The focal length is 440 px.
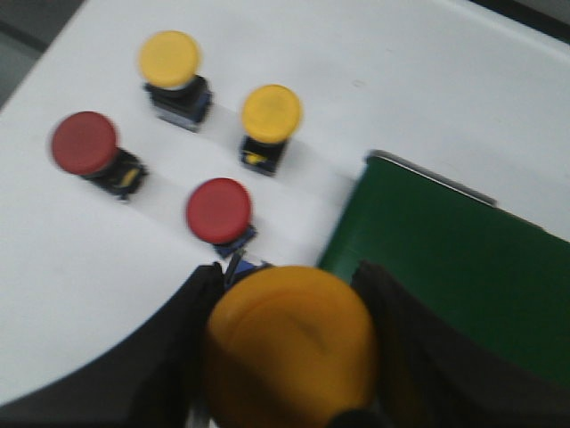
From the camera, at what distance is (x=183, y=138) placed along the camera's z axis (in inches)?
13.11

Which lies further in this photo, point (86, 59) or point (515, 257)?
point (86, 59)

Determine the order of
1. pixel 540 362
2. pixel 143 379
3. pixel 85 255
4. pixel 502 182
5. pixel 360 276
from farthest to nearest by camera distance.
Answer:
1. pixel 502 182
2. pixel 85 255
3. pixel 540 362
4. pixel 360 276
5. pixel 143 379

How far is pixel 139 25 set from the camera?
0.357 meters

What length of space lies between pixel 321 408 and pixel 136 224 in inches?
10.03

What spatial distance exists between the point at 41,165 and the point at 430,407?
325 millimetres

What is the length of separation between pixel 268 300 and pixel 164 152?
256 millimetres

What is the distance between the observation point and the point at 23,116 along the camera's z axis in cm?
33.0

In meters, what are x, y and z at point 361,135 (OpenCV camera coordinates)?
(0.059, -0.045, 0.341)

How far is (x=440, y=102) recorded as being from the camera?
1.156 feet

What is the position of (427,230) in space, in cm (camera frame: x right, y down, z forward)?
(8.3, 2.1, 25.5)

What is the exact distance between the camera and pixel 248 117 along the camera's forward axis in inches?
10.24

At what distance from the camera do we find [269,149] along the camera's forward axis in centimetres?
29.3

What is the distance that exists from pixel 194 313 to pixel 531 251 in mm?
226

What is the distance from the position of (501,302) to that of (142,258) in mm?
231

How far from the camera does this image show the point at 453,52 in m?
0.365

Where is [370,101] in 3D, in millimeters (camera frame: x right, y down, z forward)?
(68, -74, 349)

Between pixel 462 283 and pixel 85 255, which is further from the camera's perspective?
pixel 85 255

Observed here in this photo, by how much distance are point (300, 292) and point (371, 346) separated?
20 mm

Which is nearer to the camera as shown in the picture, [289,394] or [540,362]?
[289,394]

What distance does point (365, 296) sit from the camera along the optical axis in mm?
115

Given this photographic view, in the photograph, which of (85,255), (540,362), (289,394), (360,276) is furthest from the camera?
(85,255)

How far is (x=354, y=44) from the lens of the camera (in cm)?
36.2
